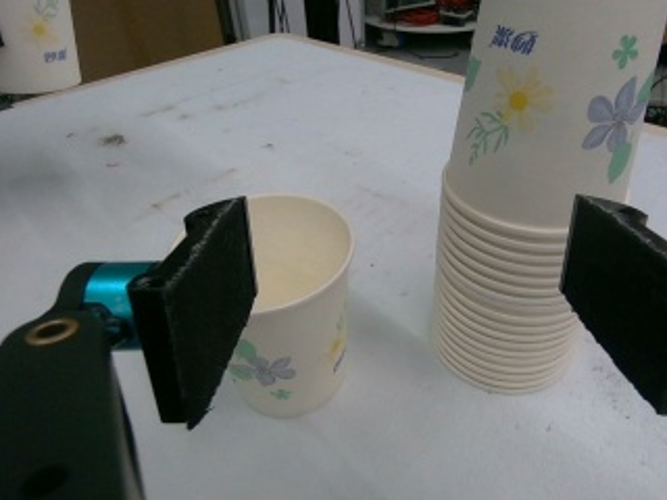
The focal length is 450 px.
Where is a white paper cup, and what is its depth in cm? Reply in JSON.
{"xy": [286, 365], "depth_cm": 17.6}
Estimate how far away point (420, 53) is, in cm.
282.7
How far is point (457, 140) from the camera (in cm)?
16.8
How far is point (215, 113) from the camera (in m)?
0.48
